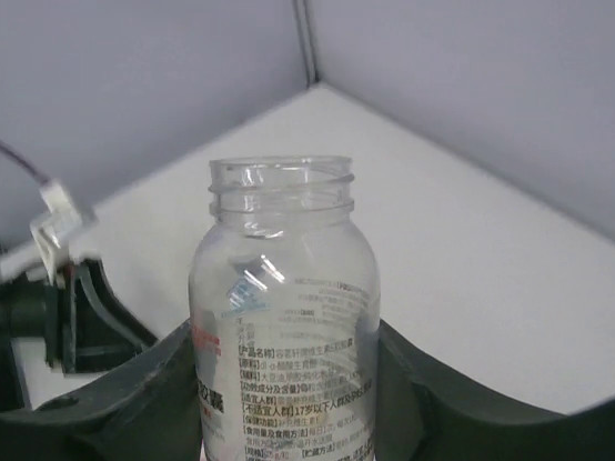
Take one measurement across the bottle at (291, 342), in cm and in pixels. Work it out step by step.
Real span ~ 4.7 cm
Endpoints: (193, 342), (376, 342)
Span in pixels = 376 - 193 = 183 px
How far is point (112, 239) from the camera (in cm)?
73.7
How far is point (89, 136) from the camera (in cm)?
78.9
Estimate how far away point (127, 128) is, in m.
0.818
